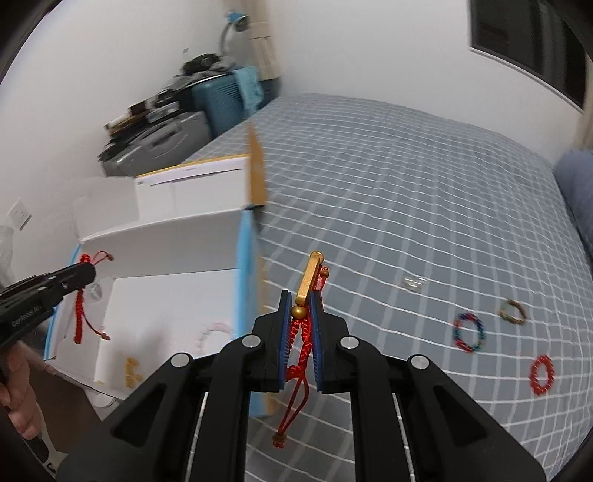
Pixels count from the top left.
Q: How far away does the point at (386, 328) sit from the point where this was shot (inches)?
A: 10.8
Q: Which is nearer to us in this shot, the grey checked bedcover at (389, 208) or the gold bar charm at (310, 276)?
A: gold bar charm
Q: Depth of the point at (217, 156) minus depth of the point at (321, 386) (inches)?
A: 25.2
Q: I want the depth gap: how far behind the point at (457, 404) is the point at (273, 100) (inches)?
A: 38.4
